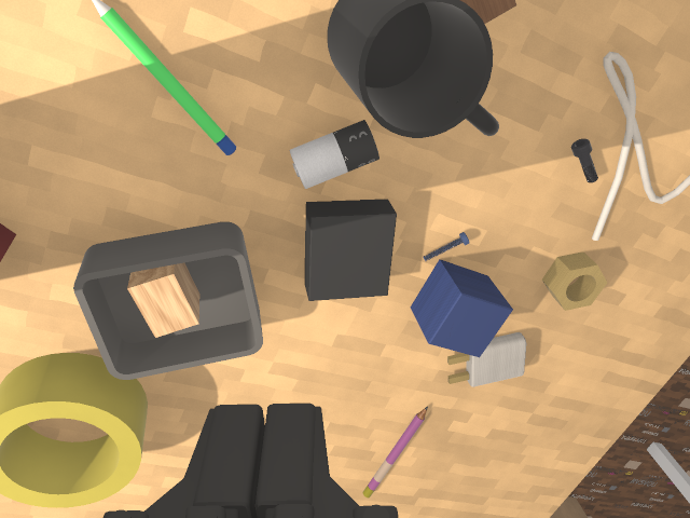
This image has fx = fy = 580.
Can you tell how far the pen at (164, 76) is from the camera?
The z-distance from the camera to the pen at (164, 76) is 31.8 cm.
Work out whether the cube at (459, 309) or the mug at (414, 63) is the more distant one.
Of the cube at (459, 309) and the mug at (414, 63), the one farther from the camera is the cube.
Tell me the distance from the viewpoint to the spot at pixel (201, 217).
From the viewpoint of this photo, the spot at pixel (201, 217) is 37.5 cm away.
